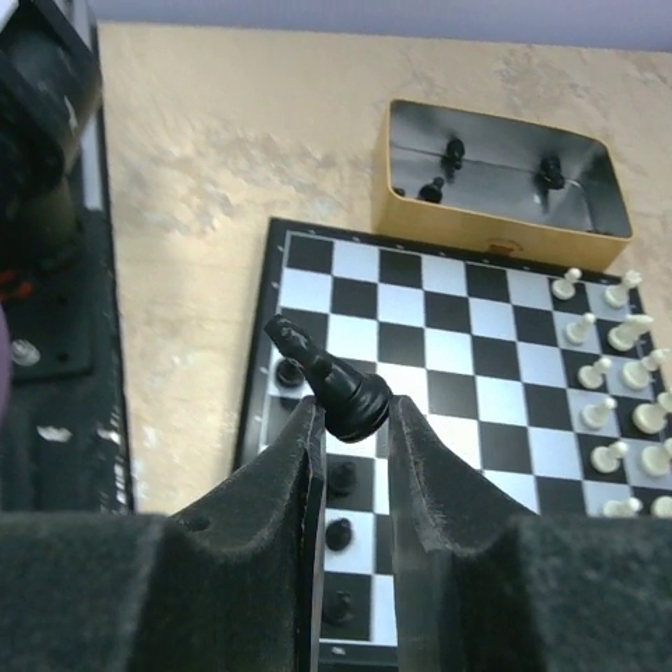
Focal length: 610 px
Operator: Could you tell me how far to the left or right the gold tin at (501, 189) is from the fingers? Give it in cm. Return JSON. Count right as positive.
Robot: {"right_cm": 12}
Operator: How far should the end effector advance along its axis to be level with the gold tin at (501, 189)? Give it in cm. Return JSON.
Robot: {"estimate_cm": 34}
